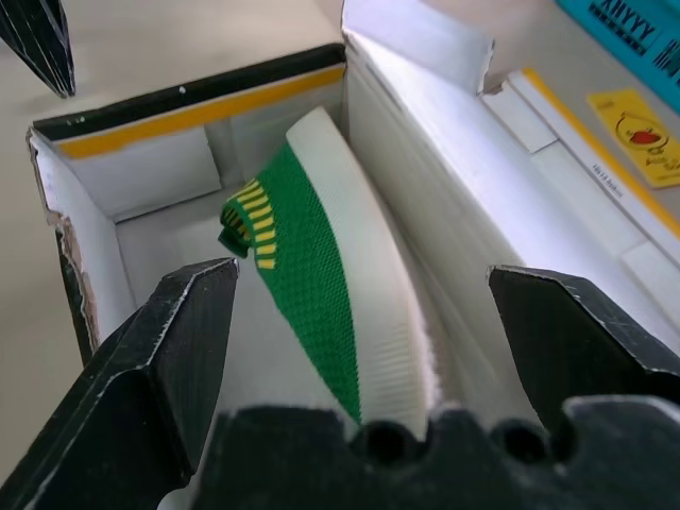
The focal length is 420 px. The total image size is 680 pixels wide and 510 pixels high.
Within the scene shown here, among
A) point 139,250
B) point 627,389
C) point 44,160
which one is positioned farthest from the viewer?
point 139,250

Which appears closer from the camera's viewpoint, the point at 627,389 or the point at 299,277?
the point at 627,389

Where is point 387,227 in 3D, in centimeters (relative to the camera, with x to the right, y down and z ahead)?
(1.7, -0.9, 13.7)

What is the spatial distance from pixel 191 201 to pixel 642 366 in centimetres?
17.6

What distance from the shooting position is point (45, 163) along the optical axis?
0.131m

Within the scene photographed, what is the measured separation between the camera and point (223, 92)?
0.516ft

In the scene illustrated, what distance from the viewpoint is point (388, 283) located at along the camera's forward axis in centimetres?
12.7

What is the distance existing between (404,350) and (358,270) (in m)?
0.029

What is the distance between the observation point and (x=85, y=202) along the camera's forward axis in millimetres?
154

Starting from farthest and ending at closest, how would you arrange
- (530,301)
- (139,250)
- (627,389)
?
1. (139,250)
2. (530,301)
3. (627,389)

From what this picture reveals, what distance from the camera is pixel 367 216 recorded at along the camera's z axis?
139mm

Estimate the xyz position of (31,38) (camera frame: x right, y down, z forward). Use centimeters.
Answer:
(-11.9, -8.5, 16.3)

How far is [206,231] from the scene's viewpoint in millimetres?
185

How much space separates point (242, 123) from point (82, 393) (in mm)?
138

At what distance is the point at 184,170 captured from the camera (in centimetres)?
17.8

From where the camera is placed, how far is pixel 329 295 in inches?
5.38

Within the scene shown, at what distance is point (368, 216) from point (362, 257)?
0.015 meters

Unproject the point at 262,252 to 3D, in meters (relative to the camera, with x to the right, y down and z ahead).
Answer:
(-0.026, -0.001, 0.155)

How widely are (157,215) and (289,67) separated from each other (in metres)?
0.086

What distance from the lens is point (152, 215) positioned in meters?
0.187

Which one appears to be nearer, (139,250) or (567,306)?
(567,306)

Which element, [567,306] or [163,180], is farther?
[163,180]
